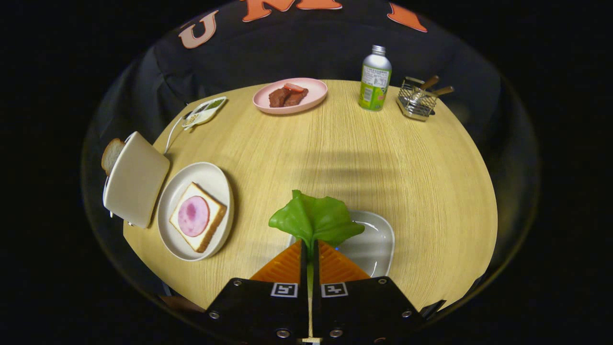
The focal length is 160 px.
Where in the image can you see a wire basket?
(415, 100)

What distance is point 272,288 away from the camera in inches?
2.47

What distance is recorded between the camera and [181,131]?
39.4cm

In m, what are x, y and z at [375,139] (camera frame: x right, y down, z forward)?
(0.123, -0.087, 0.274)

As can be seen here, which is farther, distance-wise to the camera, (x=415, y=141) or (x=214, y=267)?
(x=415, y=141)

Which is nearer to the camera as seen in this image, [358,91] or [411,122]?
[411,122]

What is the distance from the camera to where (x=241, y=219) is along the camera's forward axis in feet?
0.720

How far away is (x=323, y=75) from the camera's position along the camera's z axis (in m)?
0.500

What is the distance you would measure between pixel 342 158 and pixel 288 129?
139 mm

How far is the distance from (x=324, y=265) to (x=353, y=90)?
0.459 metres

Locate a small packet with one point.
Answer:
(205, 111)

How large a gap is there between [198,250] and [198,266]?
0.155ft

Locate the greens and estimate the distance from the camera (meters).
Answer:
[313,218], 0.152 meters

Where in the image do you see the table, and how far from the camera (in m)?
(382, 167), 0.242 m

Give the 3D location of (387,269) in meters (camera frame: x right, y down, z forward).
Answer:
(0.098, 0.133, 0.150)

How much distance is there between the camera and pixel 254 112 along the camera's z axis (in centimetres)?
36.8

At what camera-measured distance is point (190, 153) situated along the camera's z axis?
12.59 inches

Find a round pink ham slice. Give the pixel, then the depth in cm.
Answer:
[193,216], 20.6 cm

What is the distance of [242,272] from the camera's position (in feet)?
0.575

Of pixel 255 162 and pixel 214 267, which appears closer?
pixel 214 267

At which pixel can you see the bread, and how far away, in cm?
(210, 204), 21.5 cm

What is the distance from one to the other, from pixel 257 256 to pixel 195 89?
3.855ft

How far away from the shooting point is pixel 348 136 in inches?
11.11
